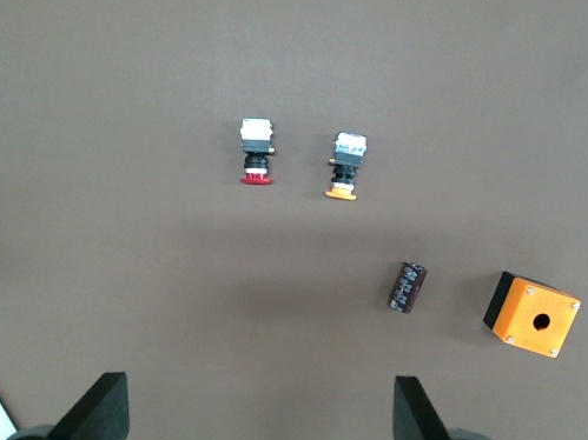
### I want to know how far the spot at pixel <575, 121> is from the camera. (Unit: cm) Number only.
56.9

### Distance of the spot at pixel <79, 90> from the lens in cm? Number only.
56.5

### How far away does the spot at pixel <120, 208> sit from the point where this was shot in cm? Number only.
59.1

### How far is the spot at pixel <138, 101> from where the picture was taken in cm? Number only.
56.7

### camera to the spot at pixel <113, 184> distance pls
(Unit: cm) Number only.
58.5

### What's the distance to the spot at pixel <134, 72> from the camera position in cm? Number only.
56.1

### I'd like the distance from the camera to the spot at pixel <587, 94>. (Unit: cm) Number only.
56.3

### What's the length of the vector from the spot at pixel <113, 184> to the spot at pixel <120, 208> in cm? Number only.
3.3

